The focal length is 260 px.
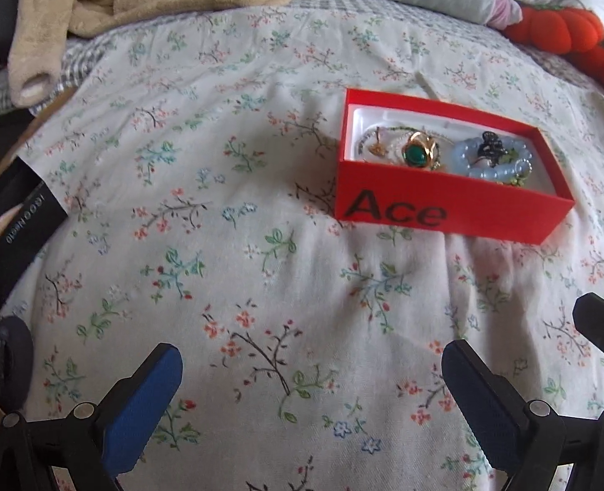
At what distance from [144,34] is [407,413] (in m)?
0.663

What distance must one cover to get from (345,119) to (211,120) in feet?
0.475

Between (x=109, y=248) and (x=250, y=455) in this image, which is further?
(x=109, y=248)

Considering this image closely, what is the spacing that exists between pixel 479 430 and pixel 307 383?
10.0 centimetres

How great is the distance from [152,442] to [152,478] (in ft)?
0.073

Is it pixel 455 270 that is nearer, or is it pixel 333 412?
pixel 333 412

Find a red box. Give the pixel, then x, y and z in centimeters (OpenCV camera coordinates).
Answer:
(451,212), at (10.4, -2.4, 19.3)

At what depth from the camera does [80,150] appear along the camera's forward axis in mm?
264

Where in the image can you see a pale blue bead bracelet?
(466,160)

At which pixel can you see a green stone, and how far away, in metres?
[416,153], 0.189 metres

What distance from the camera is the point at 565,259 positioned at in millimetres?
187

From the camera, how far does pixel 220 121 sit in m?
0.274

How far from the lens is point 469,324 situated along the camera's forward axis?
6.85 inches

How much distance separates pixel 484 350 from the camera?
16.2 cm

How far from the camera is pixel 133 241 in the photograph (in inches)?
7.76

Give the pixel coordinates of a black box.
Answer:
(14, 228)

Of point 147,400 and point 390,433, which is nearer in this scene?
point 147,400

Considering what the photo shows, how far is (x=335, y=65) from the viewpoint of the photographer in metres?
0.381

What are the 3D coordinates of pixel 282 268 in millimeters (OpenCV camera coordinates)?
(-13, 15, 194)

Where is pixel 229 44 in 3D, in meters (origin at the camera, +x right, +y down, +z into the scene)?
(-0.118, -0.321, 0.400)

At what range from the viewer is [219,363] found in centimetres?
15.6
